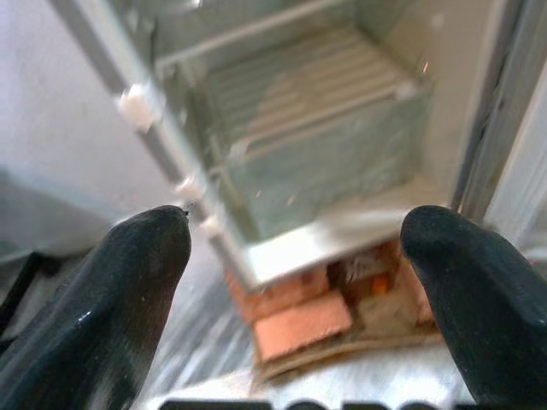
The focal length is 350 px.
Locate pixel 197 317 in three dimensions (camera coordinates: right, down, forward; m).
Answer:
(-0.196, 0.279, 0.871)

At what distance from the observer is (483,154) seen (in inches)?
20.11

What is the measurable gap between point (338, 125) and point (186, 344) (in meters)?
0.629

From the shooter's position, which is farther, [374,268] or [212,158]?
[374,268]

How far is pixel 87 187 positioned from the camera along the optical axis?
89.0cm

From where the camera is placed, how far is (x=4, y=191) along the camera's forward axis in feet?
2.779

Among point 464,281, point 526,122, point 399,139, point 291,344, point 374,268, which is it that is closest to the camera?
point 464,281

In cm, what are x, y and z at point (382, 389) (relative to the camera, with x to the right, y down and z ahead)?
(21.7, 37.2, 70.3)

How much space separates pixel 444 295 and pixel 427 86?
53.3 centimetres

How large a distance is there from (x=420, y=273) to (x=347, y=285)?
0.783 metres

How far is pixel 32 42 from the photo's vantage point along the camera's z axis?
63.9cm

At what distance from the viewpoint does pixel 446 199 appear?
0.645 meters

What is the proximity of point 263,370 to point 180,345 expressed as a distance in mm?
226

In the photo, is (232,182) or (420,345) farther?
(420,345)

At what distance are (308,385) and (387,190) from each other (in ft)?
1.450

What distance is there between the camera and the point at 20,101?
71.2 cm

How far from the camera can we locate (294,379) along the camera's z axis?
0.746 metres

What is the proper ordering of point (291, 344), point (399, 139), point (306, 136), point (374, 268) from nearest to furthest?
point (306, 136), point (399, 139), point (291, 344), point (374, 268)

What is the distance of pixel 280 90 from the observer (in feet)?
1.890

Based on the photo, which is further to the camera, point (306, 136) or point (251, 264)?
point (251, 264)

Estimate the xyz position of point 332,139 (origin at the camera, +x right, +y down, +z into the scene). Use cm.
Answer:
(9.0, -10.7, 55.8)

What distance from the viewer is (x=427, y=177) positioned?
2.196 feet

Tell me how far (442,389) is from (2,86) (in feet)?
3.475
